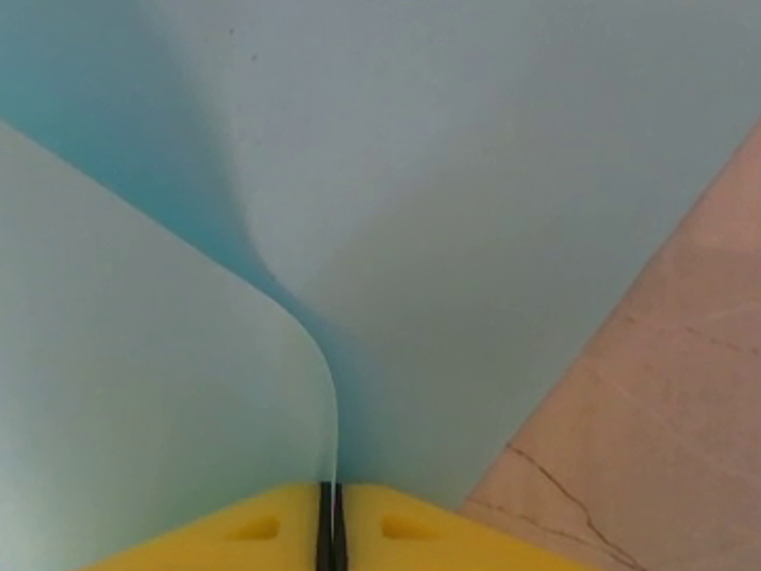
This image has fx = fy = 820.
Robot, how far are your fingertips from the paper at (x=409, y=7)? It's 0.058 m.
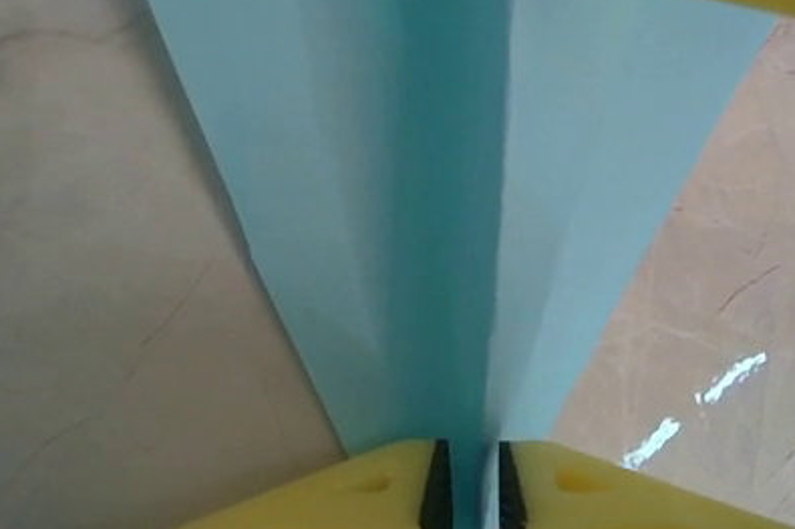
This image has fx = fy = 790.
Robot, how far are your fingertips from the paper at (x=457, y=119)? It's 0.042 m.
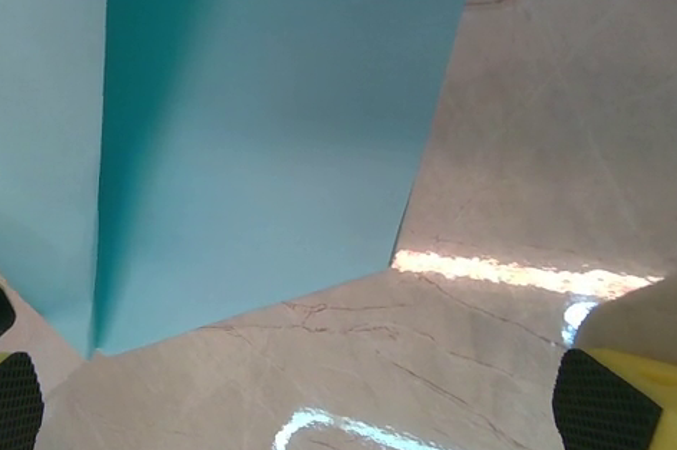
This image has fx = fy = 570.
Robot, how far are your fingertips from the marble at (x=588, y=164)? It's 0.057 m.
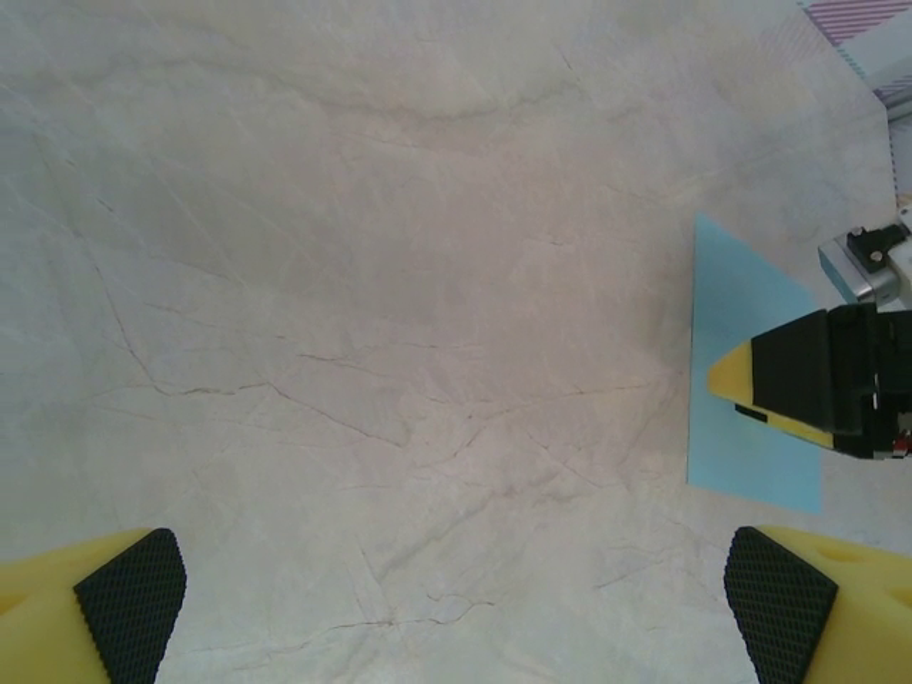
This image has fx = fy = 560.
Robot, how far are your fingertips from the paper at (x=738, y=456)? It's 0.354 m.
